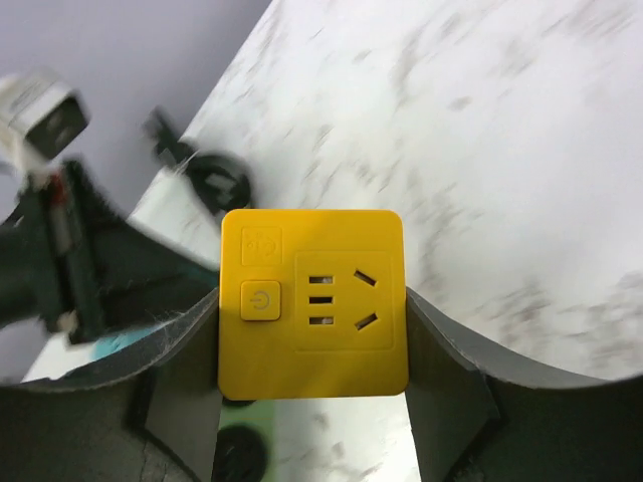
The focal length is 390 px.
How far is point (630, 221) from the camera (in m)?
0.189
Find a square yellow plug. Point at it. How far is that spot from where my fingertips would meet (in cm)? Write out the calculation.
Where the fingertips would meet: pixel (314, 296), depth: about 14.9 cm
Square yellow plug: pixel (313, 290), depth: about 12.1 cm
Ahead = object depth - fingertip depth = 12.1 - 14.9 = -2.8 cm
Right of the fingertips: about 0.0 cm
Down from the fingertips: about -0.6 cm
Total distance = sqrt(ahead^2 + right^2 + down^2) = sqrt((-2.8)^2 + 0.0^2 + (-0.6)^2) = 2.9 cm
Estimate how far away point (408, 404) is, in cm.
12.7
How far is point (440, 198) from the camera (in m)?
0.250
